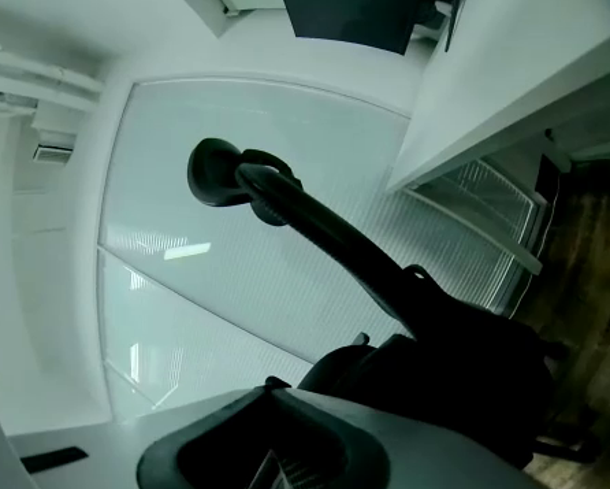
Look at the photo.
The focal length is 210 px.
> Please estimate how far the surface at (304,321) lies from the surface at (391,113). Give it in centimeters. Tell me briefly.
Just about 102.1 cm.
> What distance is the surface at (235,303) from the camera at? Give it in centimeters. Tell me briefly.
About 98.7 cm.
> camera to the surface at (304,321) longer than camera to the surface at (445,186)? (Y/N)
Y
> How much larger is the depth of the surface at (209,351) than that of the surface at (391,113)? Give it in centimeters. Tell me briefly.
I'd say 17.3 cm.
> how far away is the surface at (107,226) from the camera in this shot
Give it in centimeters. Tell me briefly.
Maybe 109.4 cm.
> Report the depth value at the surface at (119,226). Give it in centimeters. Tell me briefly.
Roughly 107.4 cm from the viewpoint.
